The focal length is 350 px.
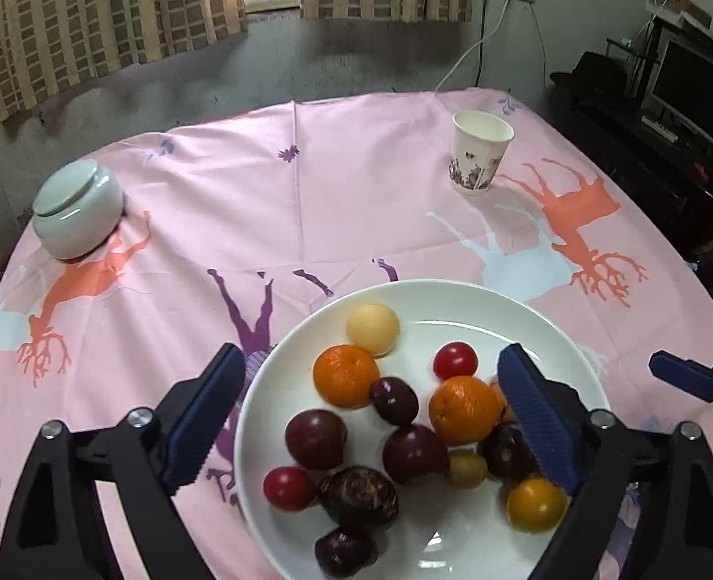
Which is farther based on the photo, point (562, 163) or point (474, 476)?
point (562, 163)

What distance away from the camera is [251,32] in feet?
2.419

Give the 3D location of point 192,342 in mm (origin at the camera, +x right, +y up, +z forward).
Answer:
(-141, -48, 277)

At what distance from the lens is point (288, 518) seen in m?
0.184

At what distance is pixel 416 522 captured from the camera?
0.189m

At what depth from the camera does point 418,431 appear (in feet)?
0.638

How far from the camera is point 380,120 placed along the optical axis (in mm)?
484

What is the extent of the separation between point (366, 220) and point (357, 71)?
30.81 inches

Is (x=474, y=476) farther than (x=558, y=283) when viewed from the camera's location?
No

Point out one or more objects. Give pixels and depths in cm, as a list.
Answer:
- pink cloth [347, 196]: 38.7 cm
- white plate [484, 303]: 26.5 cm
- paper cup [478, 150]: 33.4 cm
- lidded jar [78, 208]: 30.5 cm

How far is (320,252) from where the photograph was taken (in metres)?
0.340

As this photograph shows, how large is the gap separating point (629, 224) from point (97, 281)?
2.068 feet

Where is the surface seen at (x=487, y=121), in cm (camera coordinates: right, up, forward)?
(15.2, 19.2, 35.2)

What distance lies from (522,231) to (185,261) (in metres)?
0.352

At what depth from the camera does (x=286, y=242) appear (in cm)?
34.7

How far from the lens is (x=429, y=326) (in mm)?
269

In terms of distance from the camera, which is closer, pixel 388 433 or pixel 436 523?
pixel 436 523

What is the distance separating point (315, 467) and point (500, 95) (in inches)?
25.73
